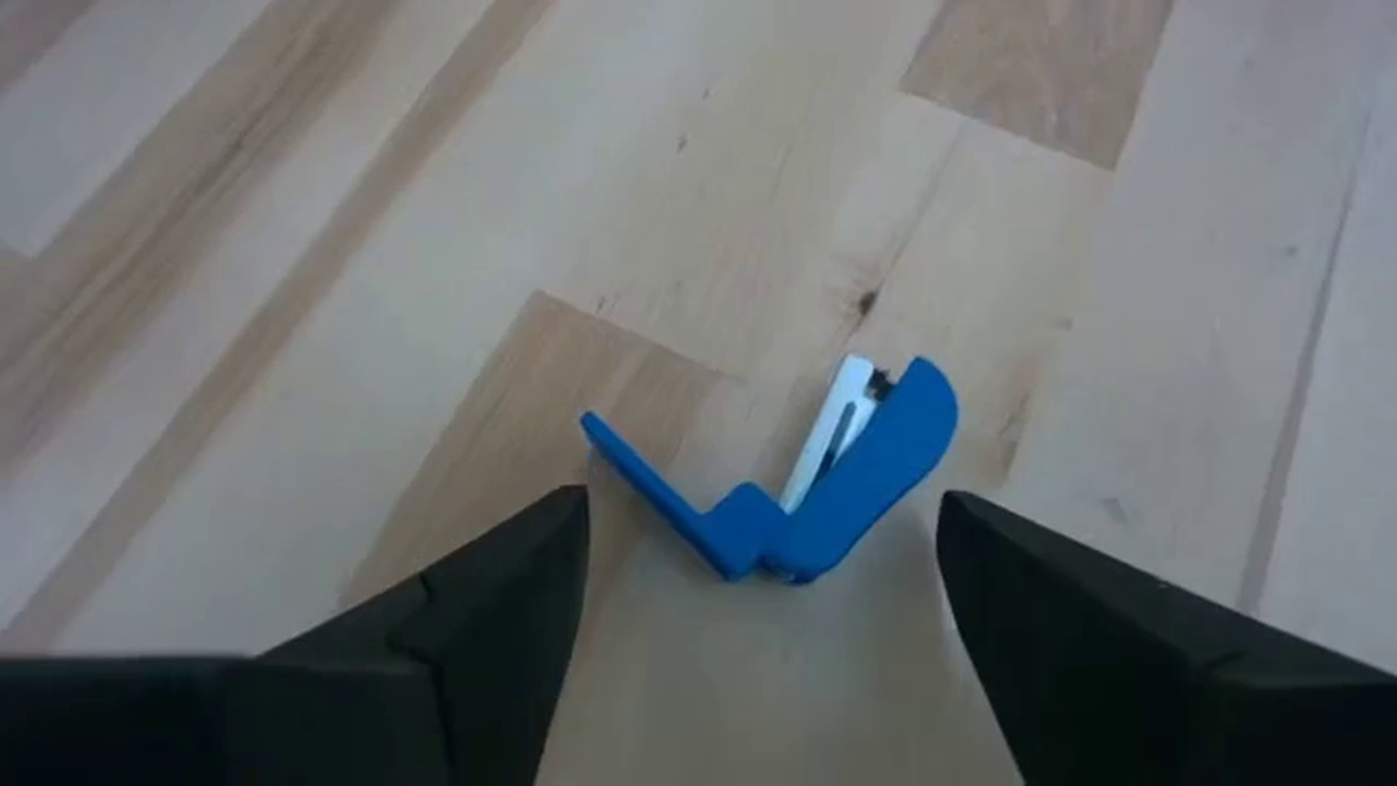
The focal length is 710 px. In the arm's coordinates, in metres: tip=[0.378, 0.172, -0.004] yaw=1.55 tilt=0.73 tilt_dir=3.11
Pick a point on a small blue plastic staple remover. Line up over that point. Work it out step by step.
Small blue plastic staple remover: at (797, 487)
Going straight down, the gripper lands at: (767, 517)
Offset right in the picture ≈ 0.005 m
Offset up in the picture ≈ 0.004 m
Picture right, in the arm's axes = (cos(yaw), sin(yaw)) = (cos(1.55), sin(1.55)) = (0.021, 1.000)
Picture up, in the arm's axes = (-sin(yaw), cos(yaw)) = (-1.000, 0.021)
Move = offset right · picture right + offset up · picture up = 0.005 · (0.021, 1.000) + 0.004 · (-1.000, 0.021) = (-0.004, 0.005) m
Goal = tip + move = (0.378, 0.172) + (-0.004, 0.005) = (0.374, 0.177) m
Length of the move = √((-0.004)² + 0.005²) = 0.006 m
Already lined up (within 0.02 m)? 0.006 < 0.02, so yes
